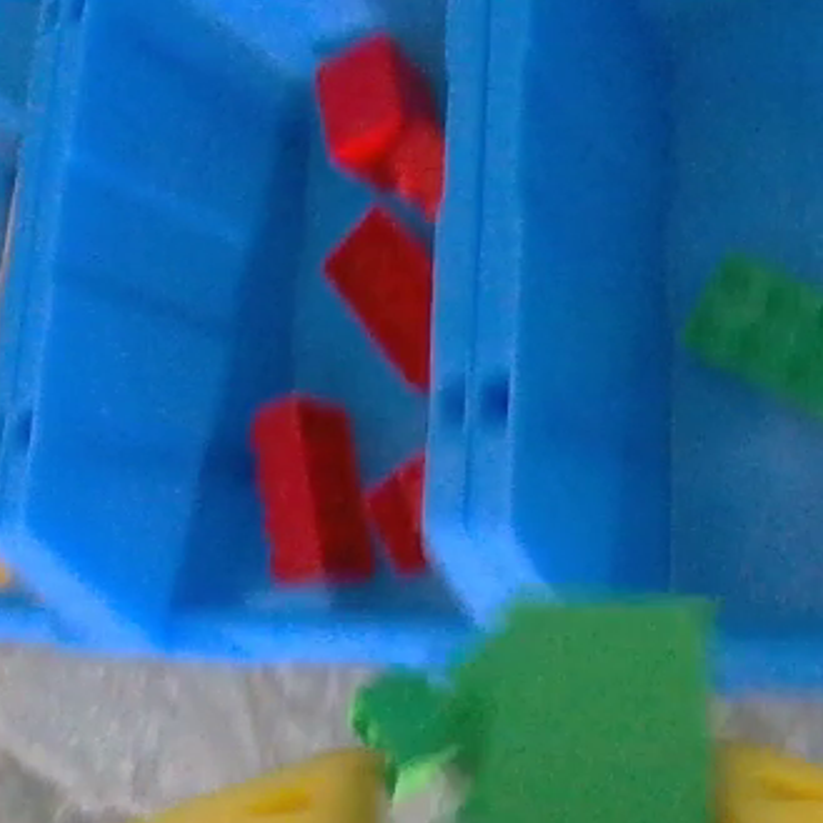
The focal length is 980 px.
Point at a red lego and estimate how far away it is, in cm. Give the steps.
Position in the image: (316, 529)
Edges: (295, 397), (325, 580)
Span in pixels = sqrt((325 - 295)**2 + (580 - 397)**2) = 185 px
Real span ~ 6.4 cm
Distance from the camera = focal length * real span / span in pixels = 980 * 6.4 / 185 = 33.9 cm
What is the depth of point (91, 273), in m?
0.30
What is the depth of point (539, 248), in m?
0.23
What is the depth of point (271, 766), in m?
0.36
